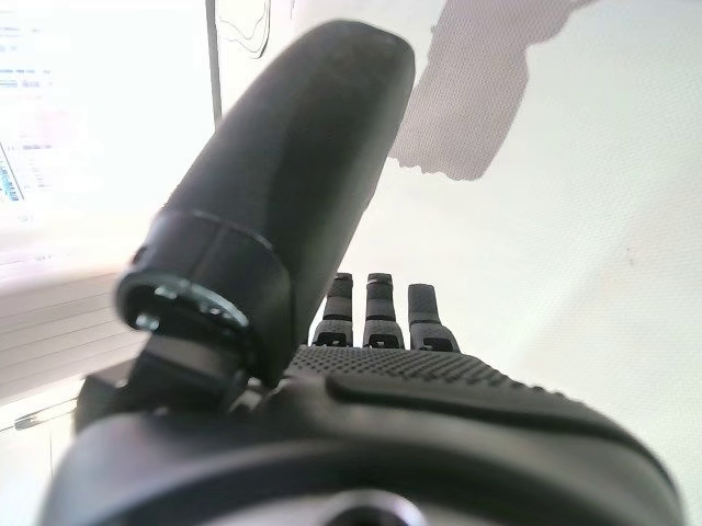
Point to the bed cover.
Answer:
(592, 218)

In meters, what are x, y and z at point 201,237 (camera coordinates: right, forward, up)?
(-0.018, 0.050, 0.003)

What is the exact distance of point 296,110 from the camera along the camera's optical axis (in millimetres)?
62

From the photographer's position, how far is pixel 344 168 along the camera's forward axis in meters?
0.066

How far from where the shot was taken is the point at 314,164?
61 mm

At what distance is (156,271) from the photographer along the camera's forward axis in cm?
4.8

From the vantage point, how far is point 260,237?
2.04 inches

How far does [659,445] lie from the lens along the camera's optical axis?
22.4cm

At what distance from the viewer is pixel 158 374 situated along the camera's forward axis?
0.160ft

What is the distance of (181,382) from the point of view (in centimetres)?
4.8
